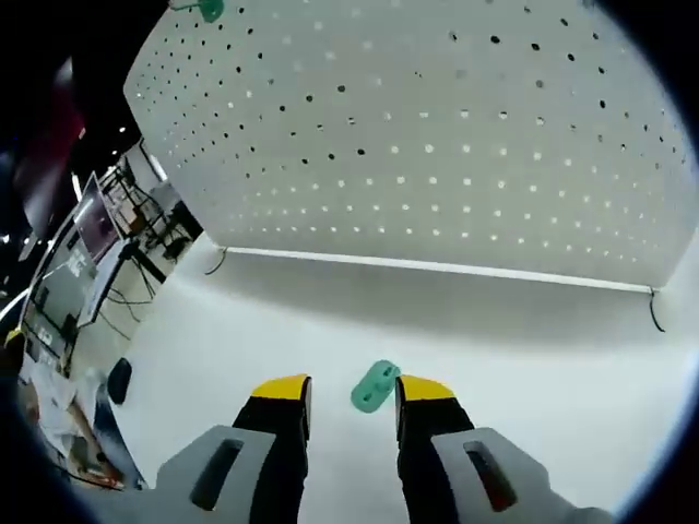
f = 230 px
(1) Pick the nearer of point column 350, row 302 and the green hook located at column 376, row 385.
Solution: the green hook located at column 376, row 385
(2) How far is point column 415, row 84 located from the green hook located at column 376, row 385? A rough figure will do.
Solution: 210 mm
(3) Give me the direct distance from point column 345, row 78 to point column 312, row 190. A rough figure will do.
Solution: 108 mm
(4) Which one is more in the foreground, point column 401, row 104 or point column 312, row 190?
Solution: point column 401, row 104
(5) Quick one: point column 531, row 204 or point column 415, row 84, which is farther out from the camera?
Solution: point column 531, row 204
